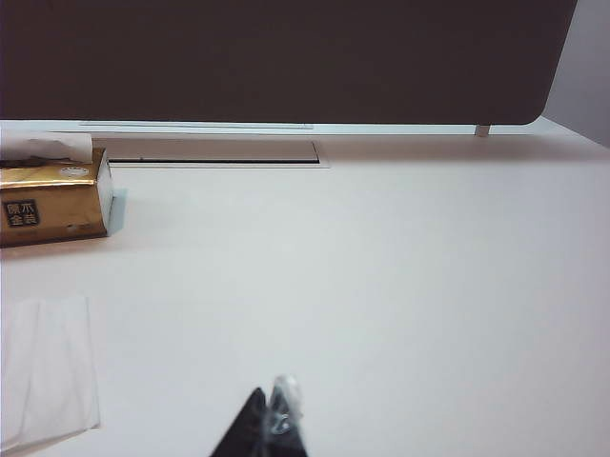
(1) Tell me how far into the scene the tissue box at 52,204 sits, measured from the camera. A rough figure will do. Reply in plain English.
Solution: Close to 16 in.
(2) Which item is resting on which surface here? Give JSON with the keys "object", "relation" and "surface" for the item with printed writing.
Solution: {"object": "gold and brown tissue pack", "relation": "on", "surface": "white tabletop"}
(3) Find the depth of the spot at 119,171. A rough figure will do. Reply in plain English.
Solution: Somewhere near 22 in.
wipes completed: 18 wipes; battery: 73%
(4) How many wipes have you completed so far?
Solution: I have completed 18 wipes.
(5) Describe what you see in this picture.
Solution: A white surface holds a gold and brown tissue pack and a thin white sheet at the left, with a large dark panel across the top and a blurry dark gripper tip at the bottom.
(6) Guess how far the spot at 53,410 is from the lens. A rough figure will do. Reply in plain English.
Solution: Estimated at 10 in.
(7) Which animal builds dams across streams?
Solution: The beaver
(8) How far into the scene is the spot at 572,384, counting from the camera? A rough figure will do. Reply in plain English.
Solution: 12 in or so.
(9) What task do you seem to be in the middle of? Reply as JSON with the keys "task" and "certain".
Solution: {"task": "possibly handling tissues on a white table", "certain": false}
